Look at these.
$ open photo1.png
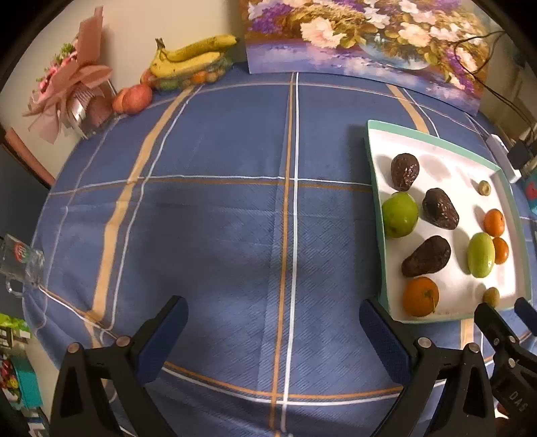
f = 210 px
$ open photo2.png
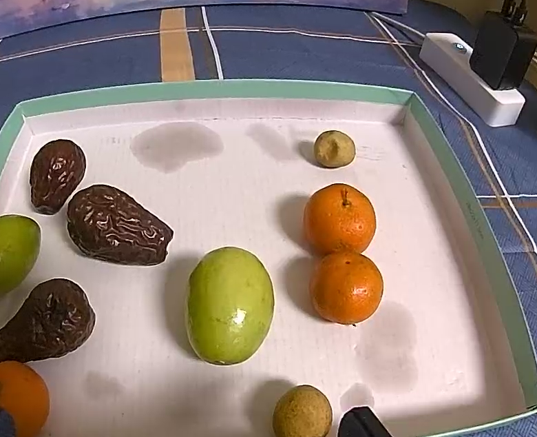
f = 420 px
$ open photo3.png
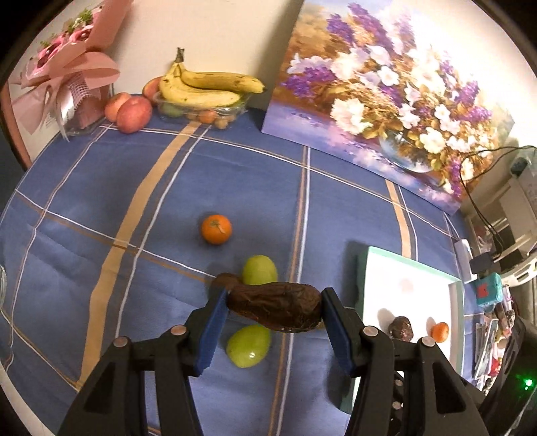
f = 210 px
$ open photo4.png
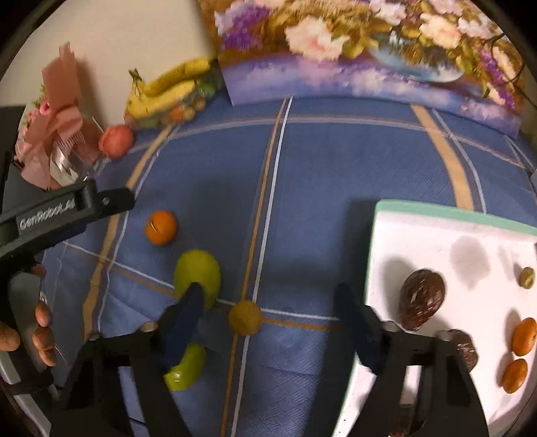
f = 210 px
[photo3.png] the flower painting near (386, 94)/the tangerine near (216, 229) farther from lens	the flower painting
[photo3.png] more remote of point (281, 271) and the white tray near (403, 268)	the white tray near (403, 268)
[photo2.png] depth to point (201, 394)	17.4 cm
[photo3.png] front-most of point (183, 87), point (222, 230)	point (222, 230)
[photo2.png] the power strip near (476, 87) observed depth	35.0 cm
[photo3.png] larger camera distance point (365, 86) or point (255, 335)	point (365, 86)
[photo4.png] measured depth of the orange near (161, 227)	18.4 cm
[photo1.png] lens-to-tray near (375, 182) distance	18.2 cm
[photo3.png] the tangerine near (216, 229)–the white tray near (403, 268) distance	30.1 cm
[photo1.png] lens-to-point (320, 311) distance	16.3 cm
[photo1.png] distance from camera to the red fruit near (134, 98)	29.9 cm
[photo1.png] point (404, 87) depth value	29.1 cm
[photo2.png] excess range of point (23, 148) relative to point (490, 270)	4.2 cm
